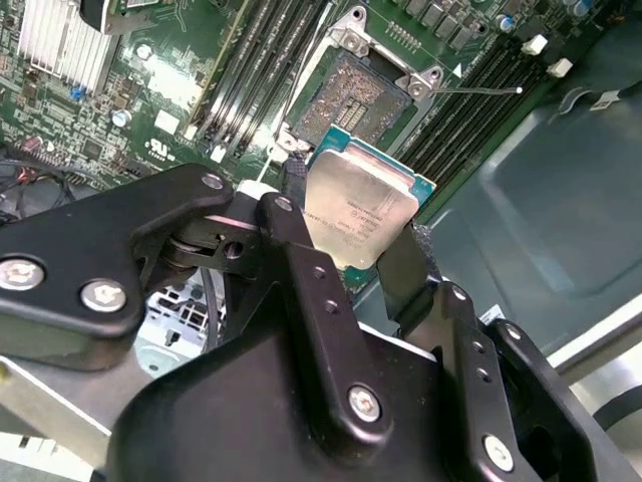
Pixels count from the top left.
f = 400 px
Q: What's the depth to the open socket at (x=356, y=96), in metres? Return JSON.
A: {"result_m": 0.235}
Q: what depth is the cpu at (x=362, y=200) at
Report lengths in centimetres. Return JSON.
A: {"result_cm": 14.5}
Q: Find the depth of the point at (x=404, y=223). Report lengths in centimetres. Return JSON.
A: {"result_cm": 15.0}
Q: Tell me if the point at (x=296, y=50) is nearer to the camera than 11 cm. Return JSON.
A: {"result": false}
